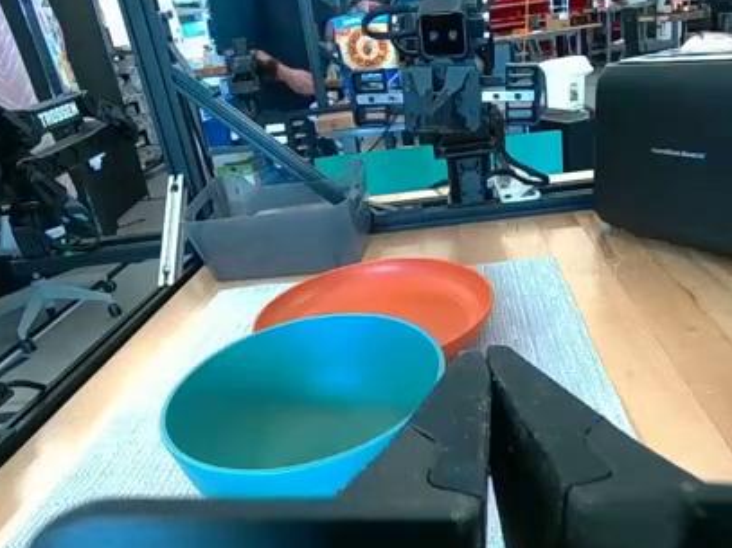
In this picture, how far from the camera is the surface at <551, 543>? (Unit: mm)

63 mm.

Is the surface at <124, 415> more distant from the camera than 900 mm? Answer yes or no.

No.

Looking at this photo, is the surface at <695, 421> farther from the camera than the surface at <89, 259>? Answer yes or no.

No.

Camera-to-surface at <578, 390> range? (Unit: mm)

372 mm.

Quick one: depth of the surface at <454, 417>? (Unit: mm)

76 mm.

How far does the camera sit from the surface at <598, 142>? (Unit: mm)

603 mm.

